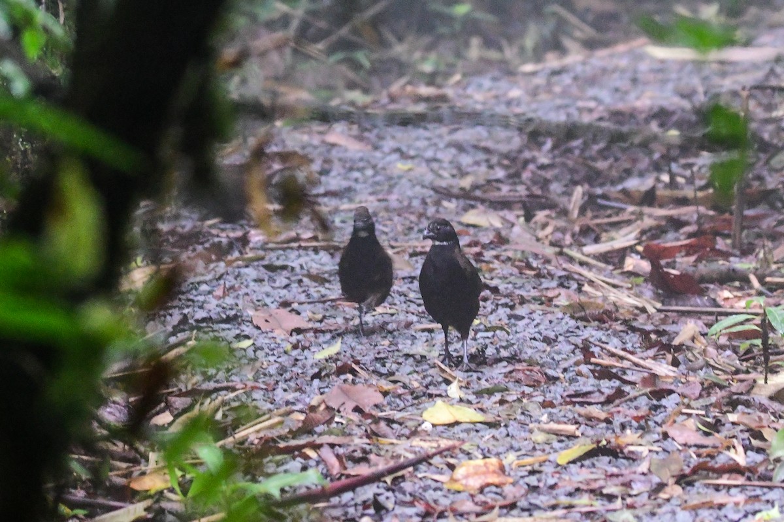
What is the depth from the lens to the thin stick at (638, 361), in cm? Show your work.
Opposite edges: (590, 343), (677, 373)
True span parallel to the image plane ≈ 12.8 cm
Apparent span = sqrt((677 - 590)^2 + (373 - 343)^2) = 92 px
Focal length ≈ 8880 px
Depth = focal length * true span / apparent span = 8880 * 12.8 / 92 = 1235.5 cm
